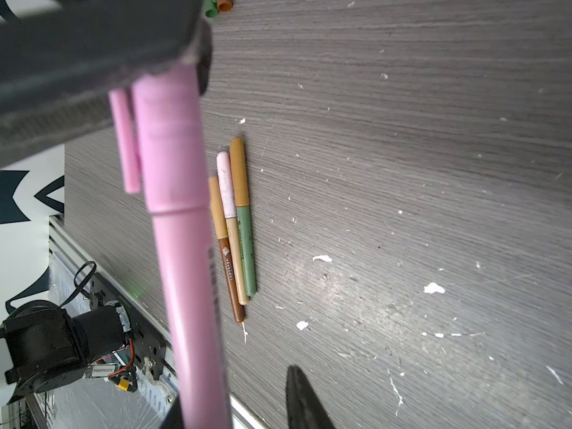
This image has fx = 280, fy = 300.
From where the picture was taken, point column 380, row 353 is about 9 inches away.
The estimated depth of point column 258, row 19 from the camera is 10 inches.
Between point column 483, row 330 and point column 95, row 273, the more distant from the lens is point column 95, row 273.
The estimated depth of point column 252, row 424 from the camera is 12 inches.
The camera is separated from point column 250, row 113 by 10 inches.
